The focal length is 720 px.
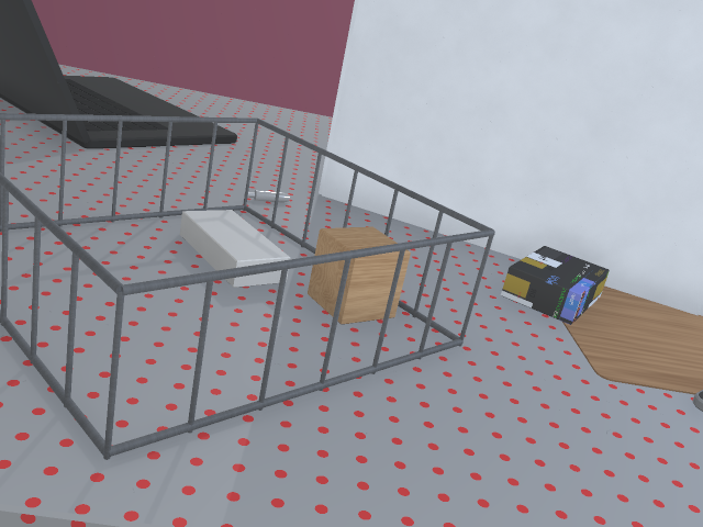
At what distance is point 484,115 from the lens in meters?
0.731

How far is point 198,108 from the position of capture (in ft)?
3.698

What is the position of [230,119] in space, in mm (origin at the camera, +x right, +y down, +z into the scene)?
(-114, -135, 674)

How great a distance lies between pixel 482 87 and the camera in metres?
0.723

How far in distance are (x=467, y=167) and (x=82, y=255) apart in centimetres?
48.8

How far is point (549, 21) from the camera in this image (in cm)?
68.3

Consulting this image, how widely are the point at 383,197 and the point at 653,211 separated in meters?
0.276

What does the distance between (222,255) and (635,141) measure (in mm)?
404

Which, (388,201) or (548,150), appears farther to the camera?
(388,201)

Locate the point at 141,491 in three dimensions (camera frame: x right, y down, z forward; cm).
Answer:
(-10.0, 10.8, 34.1)

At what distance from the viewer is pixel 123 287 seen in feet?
1.056

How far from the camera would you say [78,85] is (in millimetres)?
1052

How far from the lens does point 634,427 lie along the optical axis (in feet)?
1.596

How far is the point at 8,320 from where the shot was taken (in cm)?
44.6

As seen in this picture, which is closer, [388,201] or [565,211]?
[565,211]

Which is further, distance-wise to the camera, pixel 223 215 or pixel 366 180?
pixel 366 180

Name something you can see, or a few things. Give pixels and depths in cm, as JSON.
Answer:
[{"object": "laptop", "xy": [49, 92], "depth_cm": 79.9}, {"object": "block", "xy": [361, 276], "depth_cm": 53.0}, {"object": "box", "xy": [231, 245], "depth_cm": 57.9}]

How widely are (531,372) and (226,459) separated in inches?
9.94
